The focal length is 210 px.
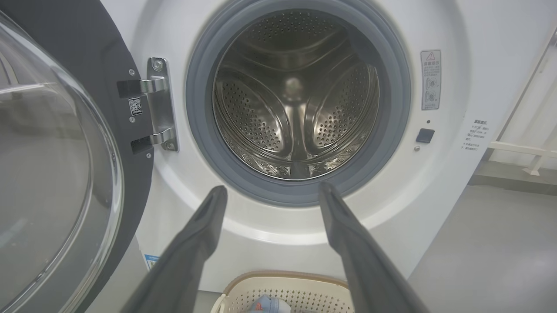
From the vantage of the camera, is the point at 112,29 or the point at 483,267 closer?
the point at 112,29

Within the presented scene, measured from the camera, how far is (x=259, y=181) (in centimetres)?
42.3

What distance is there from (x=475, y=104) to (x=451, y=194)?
15.2cm

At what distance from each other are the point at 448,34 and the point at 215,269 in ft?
1.89

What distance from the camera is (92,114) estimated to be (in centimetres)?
22.4

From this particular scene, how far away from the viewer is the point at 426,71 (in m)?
0.29

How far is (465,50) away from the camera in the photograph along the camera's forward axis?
26.2cm

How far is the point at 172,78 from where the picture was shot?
0.31 meters

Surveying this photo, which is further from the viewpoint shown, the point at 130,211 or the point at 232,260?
the point at 232,260

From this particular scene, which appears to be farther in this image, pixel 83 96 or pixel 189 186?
pixel 189 186

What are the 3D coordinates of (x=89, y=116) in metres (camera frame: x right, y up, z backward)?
(-0.201, 0.055, -0.224)

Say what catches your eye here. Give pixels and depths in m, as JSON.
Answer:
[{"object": "basket", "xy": [283, 286], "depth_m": 0.470}]

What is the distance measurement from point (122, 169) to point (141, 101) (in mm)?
92

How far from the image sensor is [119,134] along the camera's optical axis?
0.844 feet

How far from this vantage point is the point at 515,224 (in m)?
0.93

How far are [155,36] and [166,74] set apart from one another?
5.0cm

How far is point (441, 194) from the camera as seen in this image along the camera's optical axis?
359 mm

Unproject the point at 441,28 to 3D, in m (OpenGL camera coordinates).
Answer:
(0.210, 0.178, -0.262)
